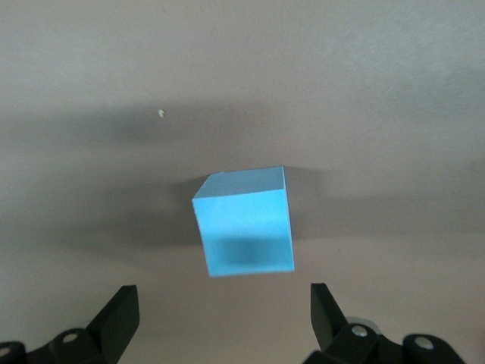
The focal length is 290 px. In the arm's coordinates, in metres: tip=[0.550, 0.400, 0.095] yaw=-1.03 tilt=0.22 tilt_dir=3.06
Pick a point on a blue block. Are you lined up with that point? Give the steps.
Blue block: at (241, 205)
Going straight down, the gripper lands at: (233, 259)
Gap right in the image: about 0.006 m
Gap up in the image: about 0.039 m
Image right, in the arm's axes = (cos(yaw), sin(yaw)) = (cos(-1.03), sin(-1.03)) = (0.515, -0.857)
Image up, in the arm's axes = (-sin(yaw), cos(yaw)) = (0.857, 0.515)
Move = gap right * image right + gap up * image up = 0.006 * (0.515, -0.857) + 0.039 * (0.857, 0.515) = (0.037, 0.015) m
Target = tip + move = (0.550, 0.400) + (0.037, 0.015) = (0.587, 0.415) m
Length of the move = sqrt(0.037^2 + 0.015^2) = 0.040 m
Lined up (within 0.02 m)? 0.040 >= 0.02, so no
